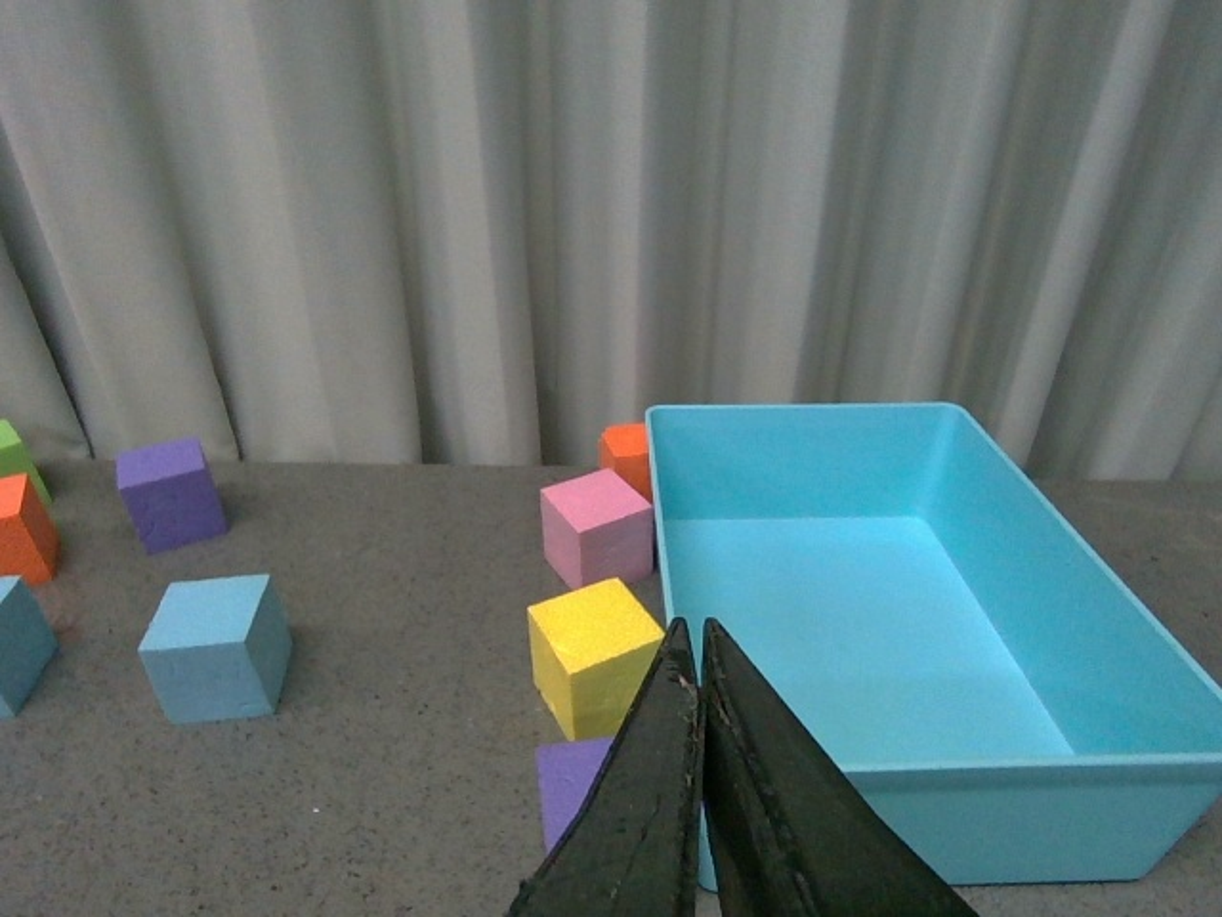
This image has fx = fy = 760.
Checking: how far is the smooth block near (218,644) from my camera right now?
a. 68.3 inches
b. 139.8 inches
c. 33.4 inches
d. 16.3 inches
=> d
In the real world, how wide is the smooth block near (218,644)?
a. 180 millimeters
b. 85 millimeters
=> b
